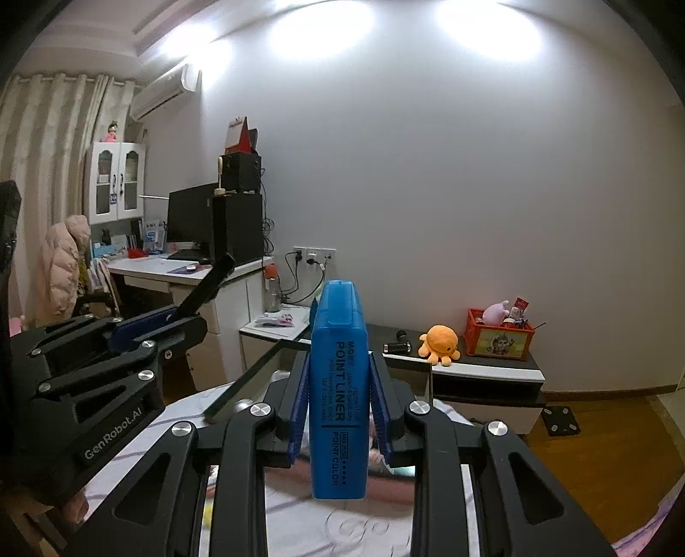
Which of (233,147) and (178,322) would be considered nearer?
(178,322)

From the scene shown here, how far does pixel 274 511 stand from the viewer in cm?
20.3

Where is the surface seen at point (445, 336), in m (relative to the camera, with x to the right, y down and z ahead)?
(0.451, 0.180, 1.029)

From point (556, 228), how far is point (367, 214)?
1016mm

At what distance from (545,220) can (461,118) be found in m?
0.658

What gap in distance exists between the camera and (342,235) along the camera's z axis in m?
1.339

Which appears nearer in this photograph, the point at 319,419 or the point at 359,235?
the point at 319,419

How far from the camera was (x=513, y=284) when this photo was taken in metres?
1.128

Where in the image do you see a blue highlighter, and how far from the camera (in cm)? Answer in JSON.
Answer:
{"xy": [338, 385], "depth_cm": 10.1}

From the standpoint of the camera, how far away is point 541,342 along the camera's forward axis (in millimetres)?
1139

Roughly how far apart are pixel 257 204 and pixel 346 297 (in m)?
1.335

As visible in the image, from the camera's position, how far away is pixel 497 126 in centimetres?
93.0

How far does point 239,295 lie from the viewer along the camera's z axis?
47.78 inches

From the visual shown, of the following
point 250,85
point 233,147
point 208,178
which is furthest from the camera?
point 208,178

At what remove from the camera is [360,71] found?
41.04 inches

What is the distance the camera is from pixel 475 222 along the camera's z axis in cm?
111.6

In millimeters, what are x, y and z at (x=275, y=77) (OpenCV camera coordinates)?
(-380, -1316, 1176)

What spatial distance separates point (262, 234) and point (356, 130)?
751 millimetres
